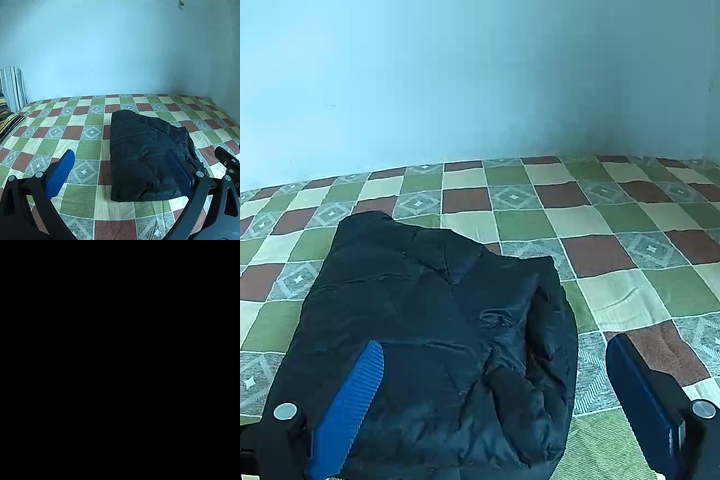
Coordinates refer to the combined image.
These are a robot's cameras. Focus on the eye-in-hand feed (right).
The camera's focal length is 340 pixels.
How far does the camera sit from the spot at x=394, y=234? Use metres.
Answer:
0.412m
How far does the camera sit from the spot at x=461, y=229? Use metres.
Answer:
0.582m
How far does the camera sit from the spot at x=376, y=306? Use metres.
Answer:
0.317m
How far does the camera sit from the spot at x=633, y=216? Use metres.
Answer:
0.581m
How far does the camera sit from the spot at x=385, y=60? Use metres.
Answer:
0.722m
